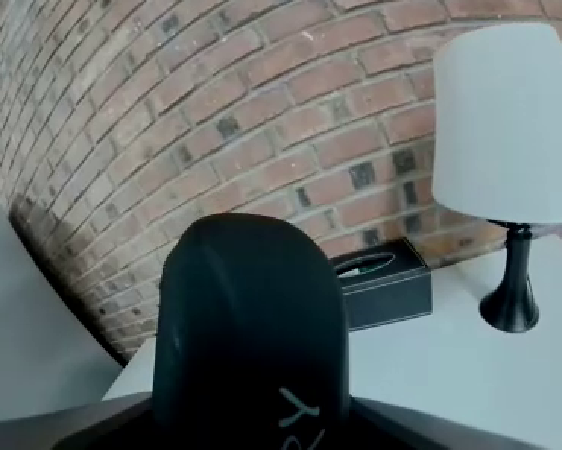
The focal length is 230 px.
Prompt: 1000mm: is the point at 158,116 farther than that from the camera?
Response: no

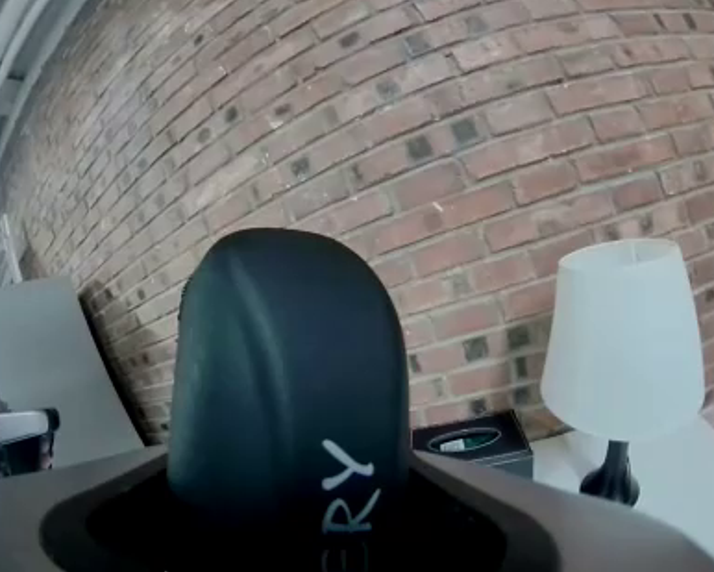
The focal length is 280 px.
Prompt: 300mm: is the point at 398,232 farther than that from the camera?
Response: yes

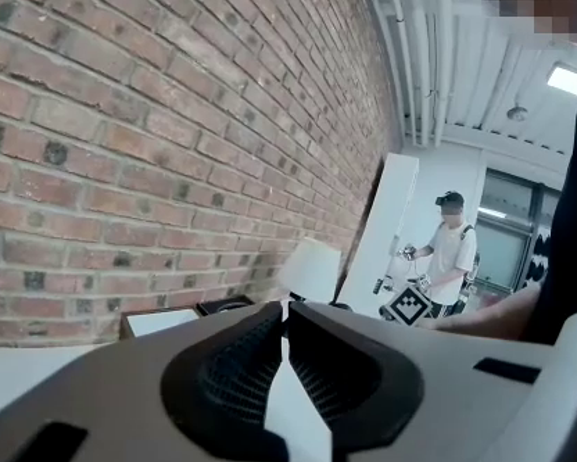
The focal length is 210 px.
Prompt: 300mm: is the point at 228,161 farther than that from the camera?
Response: yes

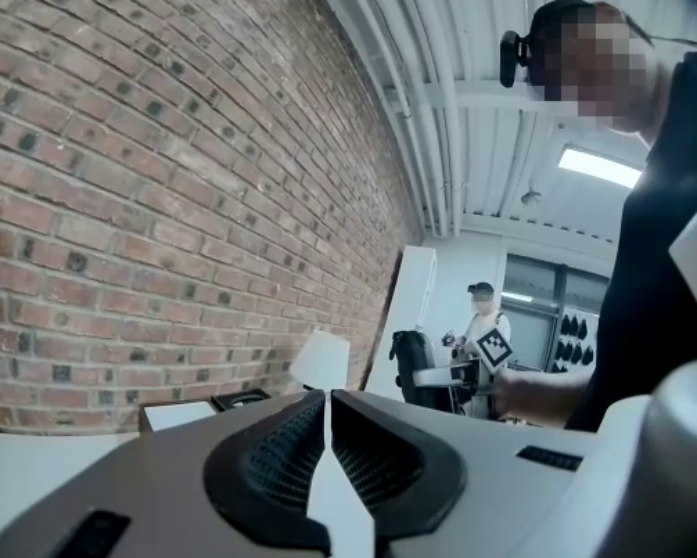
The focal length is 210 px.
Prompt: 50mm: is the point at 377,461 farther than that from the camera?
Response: yes

